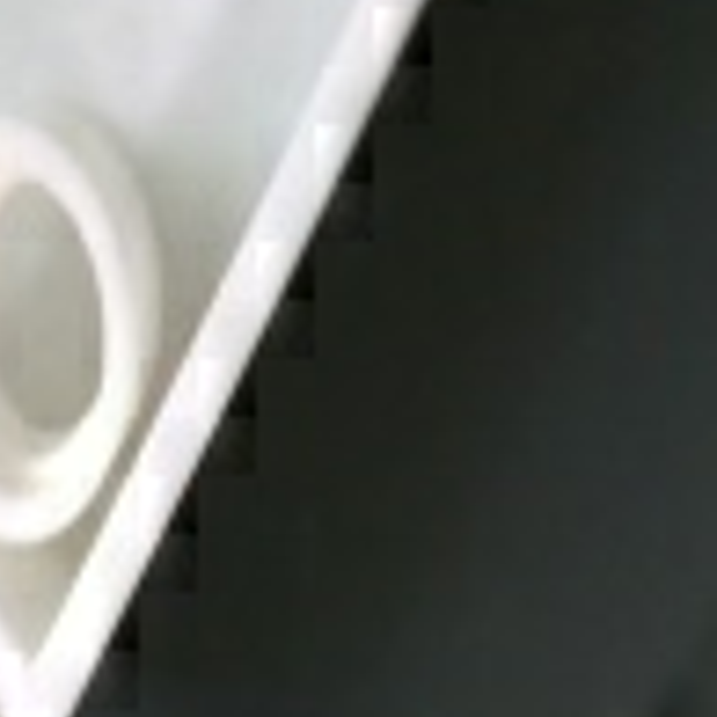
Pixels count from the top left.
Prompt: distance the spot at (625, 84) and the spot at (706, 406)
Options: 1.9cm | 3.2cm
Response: 3.2cm

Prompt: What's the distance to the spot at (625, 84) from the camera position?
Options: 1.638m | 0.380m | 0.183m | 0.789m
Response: 0.183m

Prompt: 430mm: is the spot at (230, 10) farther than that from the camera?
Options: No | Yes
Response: No

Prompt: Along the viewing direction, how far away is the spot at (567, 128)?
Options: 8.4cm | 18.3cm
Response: 18.3cm

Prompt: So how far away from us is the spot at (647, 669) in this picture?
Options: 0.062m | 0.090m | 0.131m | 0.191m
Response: 0.191m

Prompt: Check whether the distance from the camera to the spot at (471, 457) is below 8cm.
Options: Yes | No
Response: No

